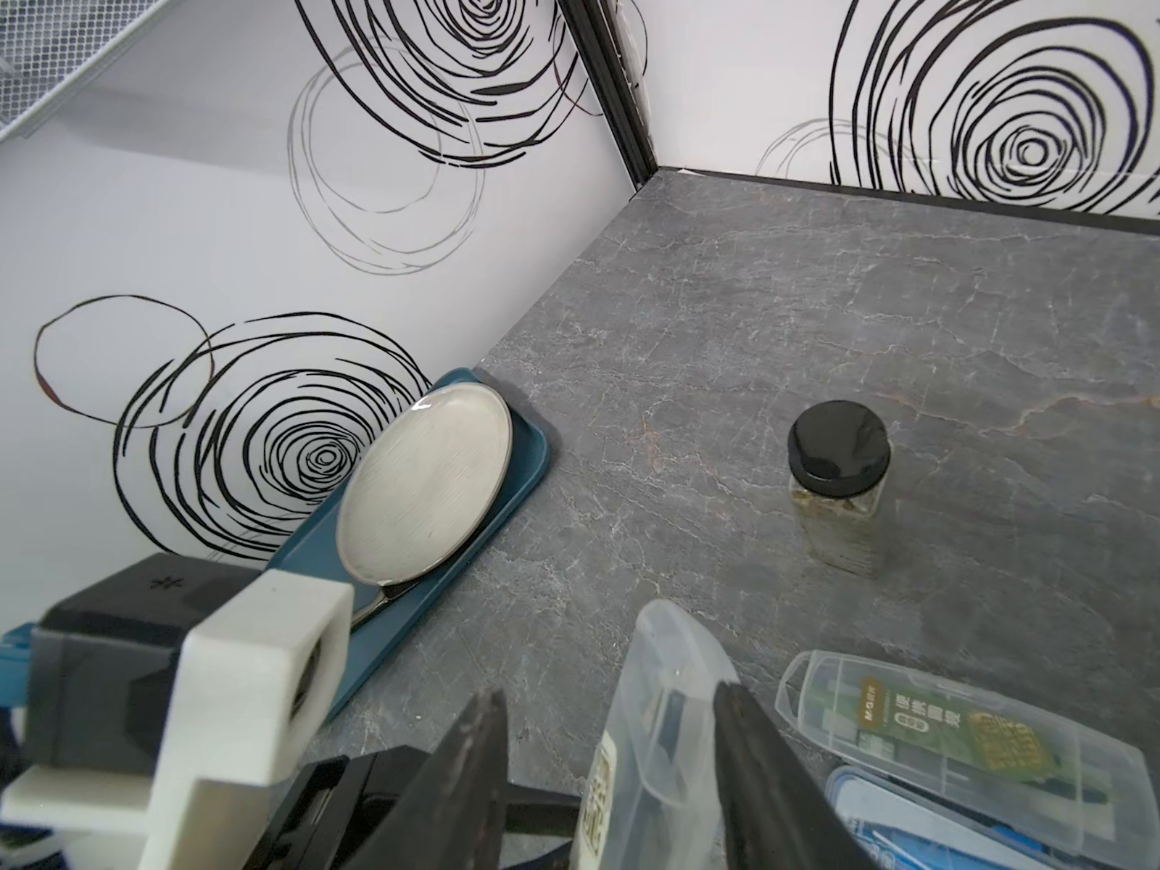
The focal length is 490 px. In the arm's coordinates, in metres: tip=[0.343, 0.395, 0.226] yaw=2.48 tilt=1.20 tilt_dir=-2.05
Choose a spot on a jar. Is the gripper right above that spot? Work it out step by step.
Jar: at (839, 445)
Where the gripper would land: (783, 808)
Error right in the image ≈ 0.066 m
Error up in the image ≈ 0.114 m
Image right, in the arm's axes = (cos(yaw), sin(yaw)) = (cos(2.48), sin(2.48)) = (-0.789, 0.614)
Image up, in the arm's axes = (-sin(yaw), cos(yaw)) = (-0.614, -0.789)
Move = error right * image right + error up * image up = 0.066 * (-0.789, 0.614) + 0.114 * (-0.614, -0.789) = (-0.122, -0.049) m
Goal = tip + move = (0.343, 0.395) + (-0.122, -0.049) = (0.221, 0.346) m
Length of the move = sqrt((-0.122)^2 + (-0.049)^2) = 0.131 m
Lined up (within 0.02 m)? 0.131 >= 0.02, so no
